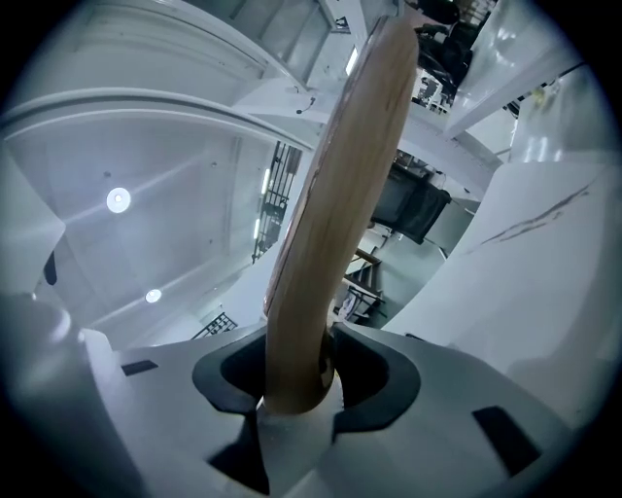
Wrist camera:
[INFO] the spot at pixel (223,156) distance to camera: 4.1 m.
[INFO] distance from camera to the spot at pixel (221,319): 4.6 m.
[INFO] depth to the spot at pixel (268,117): 1.4 m.
